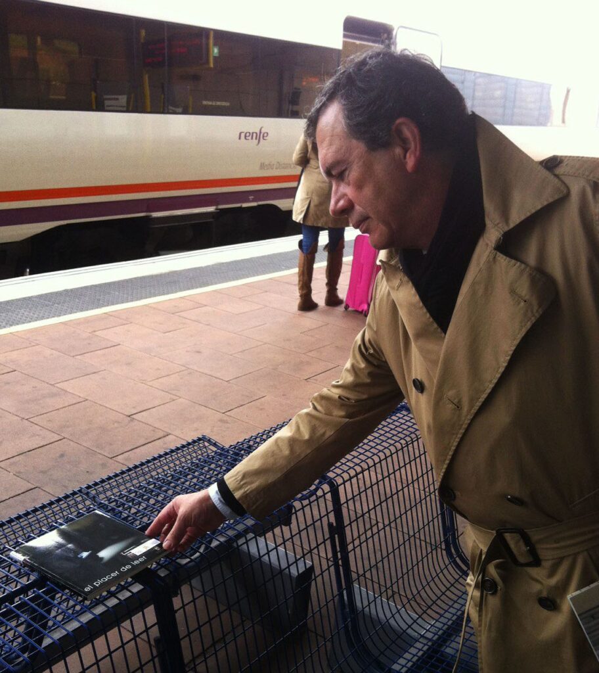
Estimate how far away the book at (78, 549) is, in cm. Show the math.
Endpoints: (10, 556), (165, 551)
Physical span ≈ 34.3 cm
Apparent span = √((165 - 10)² + (556 - 551)²) = 155 px
Focal length ≈ 770 px
Distance from the camera = focal length × physical span / apparent span = 770 × 34.3 / 155 = 170.4 cm
